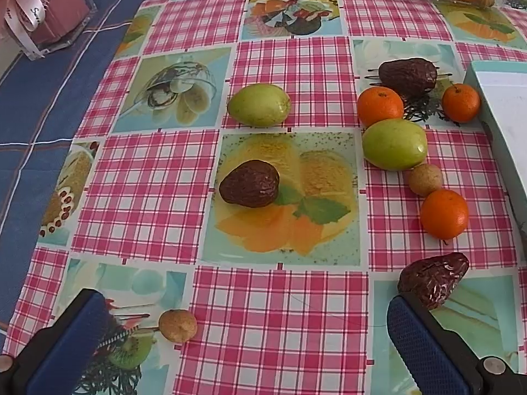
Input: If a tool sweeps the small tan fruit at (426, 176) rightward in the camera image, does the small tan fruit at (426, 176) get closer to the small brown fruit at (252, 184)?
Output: No.
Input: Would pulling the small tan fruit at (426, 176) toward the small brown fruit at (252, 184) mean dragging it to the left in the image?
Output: Yes.
